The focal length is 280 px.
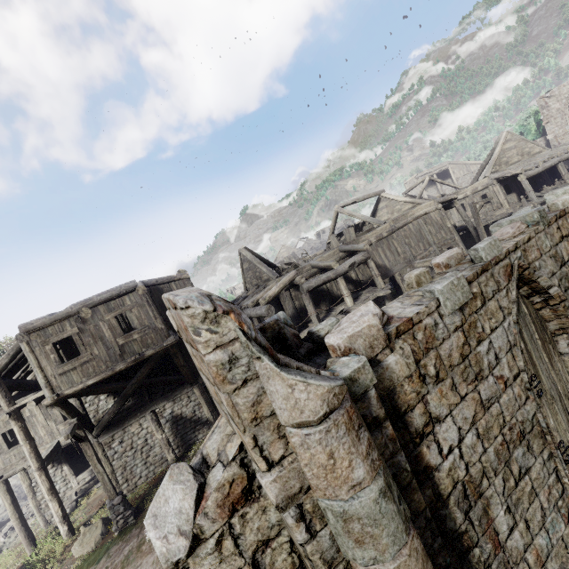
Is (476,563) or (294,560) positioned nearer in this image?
(294,560)

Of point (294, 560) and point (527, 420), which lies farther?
point (527, 420)

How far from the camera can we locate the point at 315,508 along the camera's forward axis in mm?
2377

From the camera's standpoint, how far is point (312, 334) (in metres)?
3.54

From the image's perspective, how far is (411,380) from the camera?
3.40 meters

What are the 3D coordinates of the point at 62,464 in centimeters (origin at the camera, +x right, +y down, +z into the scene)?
(-1280, 1039, 1642)

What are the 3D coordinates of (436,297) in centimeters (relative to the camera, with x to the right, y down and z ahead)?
(203, 17, 380)

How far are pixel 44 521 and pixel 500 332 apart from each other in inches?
934

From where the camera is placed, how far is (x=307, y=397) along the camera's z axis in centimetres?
213

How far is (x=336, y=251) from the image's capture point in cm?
1817

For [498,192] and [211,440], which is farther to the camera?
[498,192]

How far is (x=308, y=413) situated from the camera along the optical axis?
84.2 inches

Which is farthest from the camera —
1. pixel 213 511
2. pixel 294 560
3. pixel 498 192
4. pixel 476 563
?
pixel 498 192

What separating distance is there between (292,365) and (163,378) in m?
13.6

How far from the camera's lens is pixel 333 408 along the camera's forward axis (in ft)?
7.19

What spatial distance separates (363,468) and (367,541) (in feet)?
2.05

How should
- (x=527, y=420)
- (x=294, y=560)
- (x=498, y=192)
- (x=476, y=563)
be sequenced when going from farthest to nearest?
(x=498, y=192)
(x=527, y=420)
(x=476, y=563)
(x=294, y=560)

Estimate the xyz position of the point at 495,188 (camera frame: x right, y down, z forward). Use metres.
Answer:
(17.80, -8.06, 23.98)

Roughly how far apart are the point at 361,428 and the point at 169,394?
1442 cm

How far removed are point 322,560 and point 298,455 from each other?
0.95m

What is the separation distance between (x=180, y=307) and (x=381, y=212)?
89.1 ft

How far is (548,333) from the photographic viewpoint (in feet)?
17.6

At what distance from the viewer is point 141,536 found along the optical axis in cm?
1005
